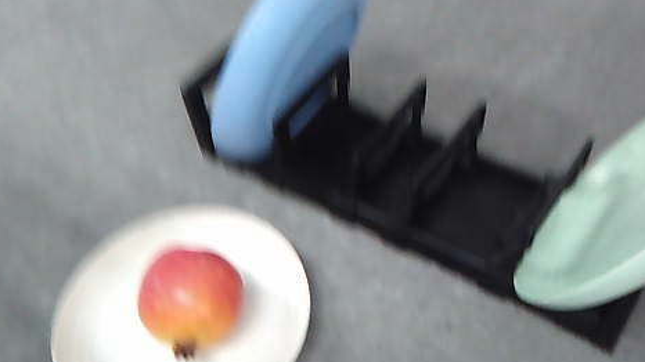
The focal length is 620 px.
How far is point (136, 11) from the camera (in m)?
0.79
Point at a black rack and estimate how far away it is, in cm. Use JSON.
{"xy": [451, 203], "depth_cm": 53.5}
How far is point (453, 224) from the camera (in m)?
0.52
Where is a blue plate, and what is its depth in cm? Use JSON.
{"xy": [301, 24], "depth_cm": 44.8}
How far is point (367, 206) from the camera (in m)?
0.53
